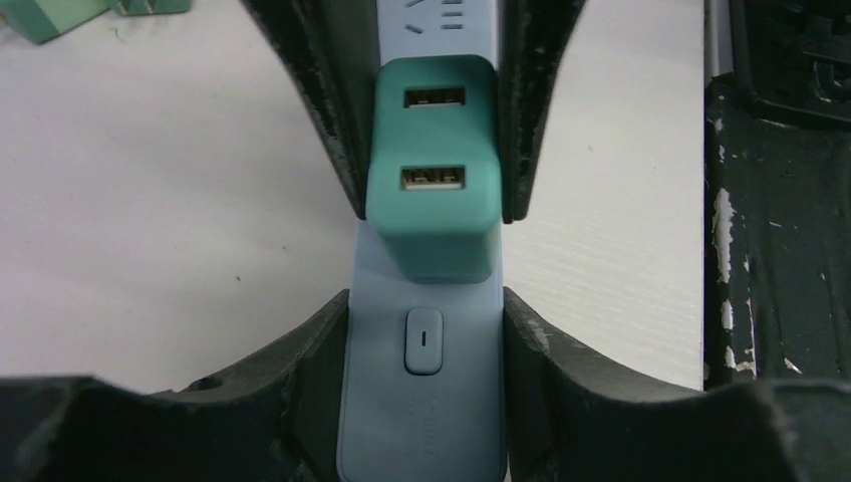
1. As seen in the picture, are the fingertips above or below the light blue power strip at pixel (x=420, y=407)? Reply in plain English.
The fingertips appear above the light blue power strip at pixel (x=420, y=407) in the picture.
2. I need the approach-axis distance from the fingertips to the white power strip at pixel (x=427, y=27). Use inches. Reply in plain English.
The forward distance from the fingertips along the gripper's pointing direction to the white power strip at pixel (x=427, y=27) is 2.5 in.
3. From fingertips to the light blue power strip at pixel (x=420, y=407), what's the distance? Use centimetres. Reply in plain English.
Right now, the light blue power strip at pixel (x=420, y=407) is 4.6 cm from the gripper tips.
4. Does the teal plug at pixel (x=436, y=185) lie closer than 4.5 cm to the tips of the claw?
No
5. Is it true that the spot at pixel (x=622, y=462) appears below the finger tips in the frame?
Yes.
